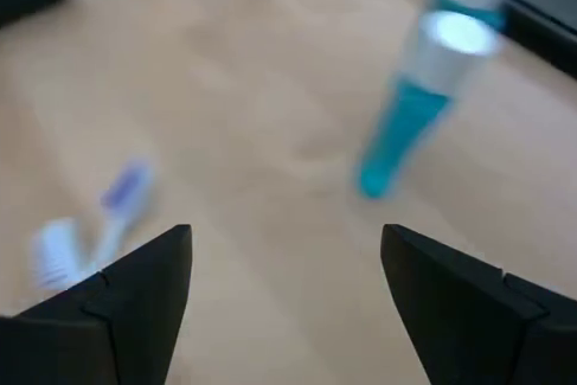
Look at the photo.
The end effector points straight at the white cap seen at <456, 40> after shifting 6.1cm to the right and 5.2cm up.
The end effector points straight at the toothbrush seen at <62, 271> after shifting 8.9cm to the left and 4.0cm down.
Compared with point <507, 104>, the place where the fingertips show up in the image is lower.
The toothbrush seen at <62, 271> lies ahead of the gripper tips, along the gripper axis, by 3.9cm.
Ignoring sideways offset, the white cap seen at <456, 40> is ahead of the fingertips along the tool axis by 4.3cm.
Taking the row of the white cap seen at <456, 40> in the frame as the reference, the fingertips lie below it.
